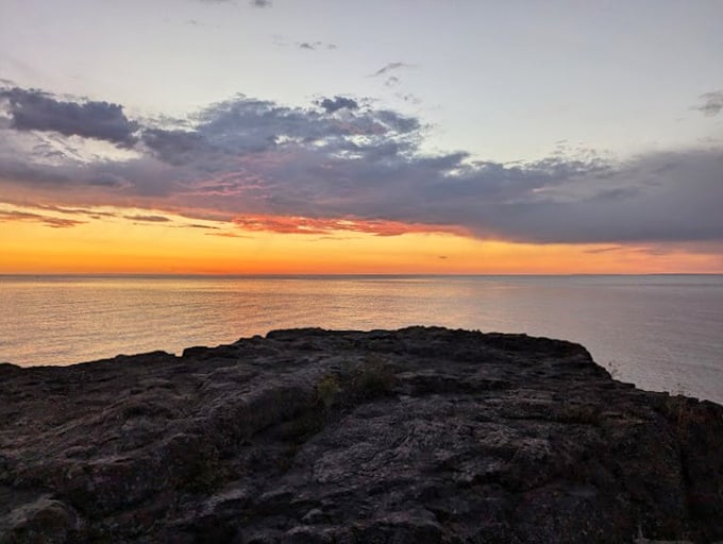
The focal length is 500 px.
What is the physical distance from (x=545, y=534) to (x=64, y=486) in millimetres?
9348

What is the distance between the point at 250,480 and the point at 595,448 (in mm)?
7710

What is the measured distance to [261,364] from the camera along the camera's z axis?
699 inches

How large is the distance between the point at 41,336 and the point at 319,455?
63588mm

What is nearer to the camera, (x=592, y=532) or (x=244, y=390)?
(x=592, y=532)

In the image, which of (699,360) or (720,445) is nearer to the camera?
(720,445)

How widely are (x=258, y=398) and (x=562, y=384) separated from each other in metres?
9.45

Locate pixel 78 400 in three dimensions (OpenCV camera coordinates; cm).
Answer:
(-871, 394, 1548)

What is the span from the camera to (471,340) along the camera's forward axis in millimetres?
21844

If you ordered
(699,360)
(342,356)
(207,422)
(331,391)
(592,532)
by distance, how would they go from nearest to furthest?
(592,532) < (207,422) < (331,391) < (342,356) < (699,360)

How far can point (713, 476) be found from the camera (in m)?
11.5

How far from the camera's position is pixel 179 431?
1146 cm

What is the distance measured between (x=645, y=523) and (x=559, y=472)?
1856 millimetres

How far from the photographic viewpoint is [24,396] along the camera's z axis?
15.9 meters

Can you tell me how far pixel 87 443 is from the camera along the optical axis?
1145 centimetres

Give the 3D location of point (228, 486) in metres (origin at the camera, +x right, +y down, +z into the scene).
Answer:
(-2.76, 4.43, 10.41)

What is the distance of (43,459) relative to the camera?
11.0 m

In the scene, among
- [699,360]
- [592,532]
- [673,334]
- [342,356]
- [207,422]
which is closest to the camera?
[592,532]

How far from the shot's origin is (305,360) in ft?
59.9

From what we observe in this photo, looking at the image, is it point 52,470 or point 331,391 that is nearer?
point 52,470

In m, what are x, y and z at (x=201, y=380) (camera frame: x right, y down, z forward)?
(-5.11, 3.48, 16.06)

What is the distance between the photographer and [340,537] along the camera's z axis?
865 cm

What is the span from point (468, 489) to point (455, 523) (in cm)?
99
